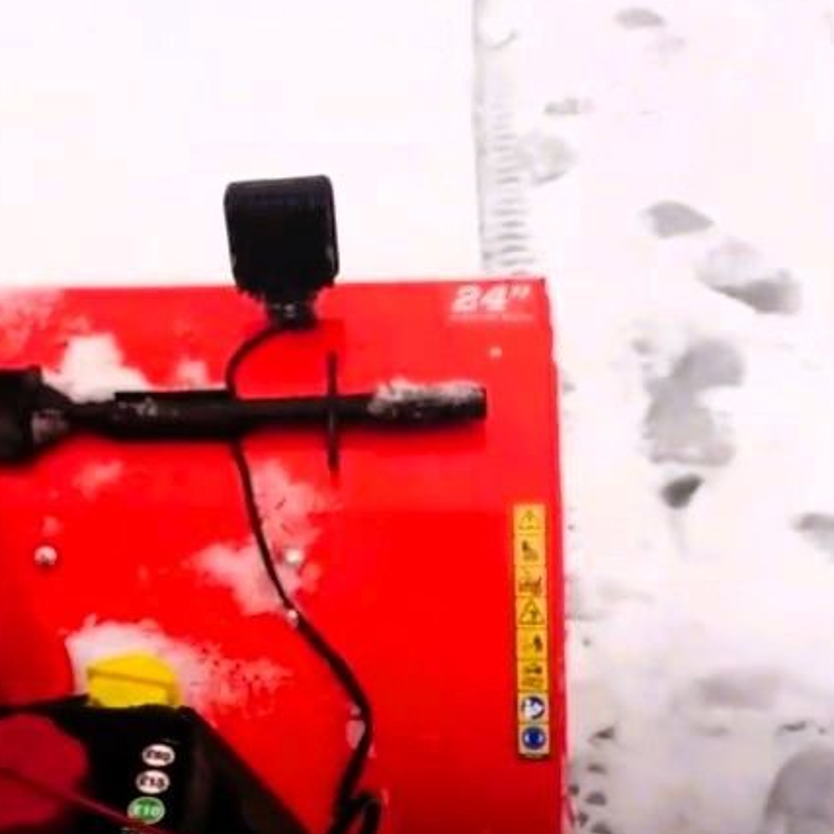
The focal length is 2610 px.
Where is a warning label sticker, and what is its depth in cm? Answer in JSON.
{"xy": [532, 627], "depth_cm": 142.3}
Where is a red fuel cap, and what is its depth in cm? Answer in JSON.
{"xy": [4, 797], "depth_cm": 110.9}
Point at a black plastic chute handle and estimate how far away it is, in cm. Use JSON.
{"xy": [174, 415], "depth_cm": 150.6}
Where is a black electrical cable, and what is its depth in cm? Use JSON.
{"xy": [348, 795], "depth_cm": 137.7}
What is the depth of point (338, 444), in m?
1.483
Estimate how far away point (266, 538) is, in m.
1.460
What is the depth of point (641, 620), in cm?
187.3
